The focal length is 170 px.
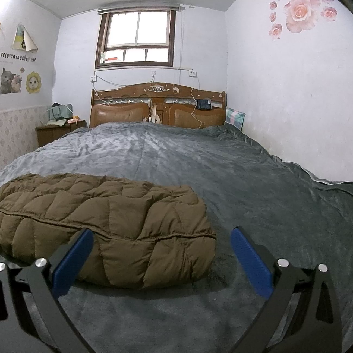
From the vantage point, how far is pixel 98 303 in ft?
0.58

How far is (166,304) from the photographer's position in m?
0.20

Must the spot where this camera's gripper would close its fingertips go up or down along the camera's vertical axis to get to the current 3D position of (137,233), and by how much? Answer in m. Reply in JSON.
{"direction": "down", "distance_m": 0.047}

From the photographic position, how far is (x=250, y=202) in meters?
0.52

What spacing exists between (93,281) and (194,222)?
18.3 centimetres

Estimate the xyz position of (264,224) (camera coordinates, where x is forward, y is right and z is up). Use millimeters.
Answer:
(407, 246, -130)

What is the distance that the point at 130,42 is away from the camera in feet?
5.74

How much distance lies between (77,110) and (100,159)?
66.55 inches

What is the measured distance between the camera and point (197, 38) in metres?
1.72

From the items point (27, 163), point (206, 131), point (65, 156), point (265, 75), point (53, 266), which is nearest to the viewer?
point (53, 266)

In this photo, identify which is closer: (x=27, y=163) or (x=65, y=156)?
(x=27, y=163)

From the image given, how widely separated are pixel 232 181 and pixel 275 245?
36.2 centimetres

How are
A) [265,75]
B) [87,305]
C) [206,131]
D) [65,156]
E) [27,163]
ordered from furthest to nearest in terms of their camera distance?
1. [206,131]
2. [265,75]
3. [65,156]
4. [27,163]
5. [87,305]

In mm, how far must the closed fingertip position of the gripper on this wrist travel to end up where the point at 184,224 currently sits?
127

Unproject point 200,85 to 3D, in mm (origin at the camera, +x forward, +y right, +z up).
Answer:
(2000, 347, 1221)

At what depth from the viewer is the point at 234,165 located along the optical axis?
85.3 centimetres

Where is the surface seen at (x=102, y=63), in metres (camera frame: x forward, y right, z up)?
(1.760, -0.981, 1.577)

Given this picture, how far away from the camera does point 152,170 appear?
0.73 metres

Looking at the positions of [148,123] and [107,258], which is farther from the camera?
[148,123]

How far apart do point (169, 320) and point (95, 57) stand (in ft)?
8.62

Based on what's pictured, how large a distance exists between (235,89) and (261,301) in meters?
2.09

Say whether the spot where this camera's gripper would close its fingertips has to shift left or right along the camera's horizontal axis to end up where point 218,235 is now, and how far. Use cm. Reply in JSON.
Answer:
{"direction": "right", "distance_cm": 11.0}

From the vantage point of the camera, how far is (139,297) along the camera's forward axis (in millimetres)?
205

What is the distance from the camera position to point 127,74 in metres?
1.86

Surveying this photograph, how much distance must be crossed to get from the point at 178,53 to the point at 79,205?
231.1 centimetres

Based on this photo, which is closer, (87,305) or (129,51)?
(87,305)

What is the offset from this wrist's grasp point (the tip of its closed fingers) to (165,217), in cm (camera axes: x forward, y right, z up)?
(12.9, -0.6, -2.5)
